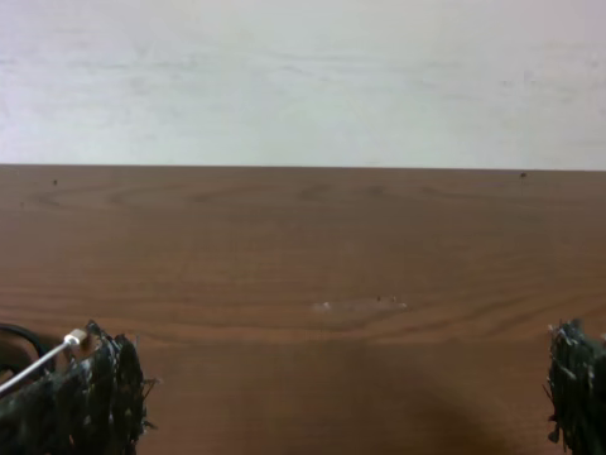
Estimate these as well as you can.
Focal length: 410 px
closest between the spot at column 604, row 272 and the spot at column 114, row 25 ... the spot at column 604, row 272
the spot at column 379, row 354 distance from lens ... 30.8 cm
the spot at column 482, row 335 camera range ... 31.9 cm
